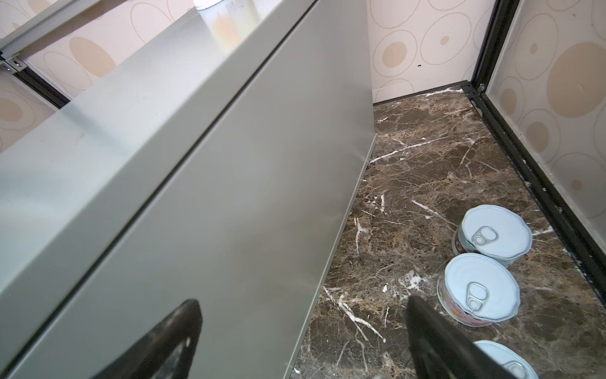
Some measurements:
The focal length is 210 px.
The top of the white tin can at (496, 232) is 6.1 centimetres above the floor.
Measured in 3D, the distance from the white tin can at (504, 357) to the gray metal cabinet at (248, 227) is 29.8 centimetres.
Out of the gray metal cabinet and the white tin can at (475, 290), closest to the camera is the gray metal cabinet.
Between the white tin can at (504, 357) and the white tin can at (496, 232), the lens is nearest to the white tin can at (504, 357).
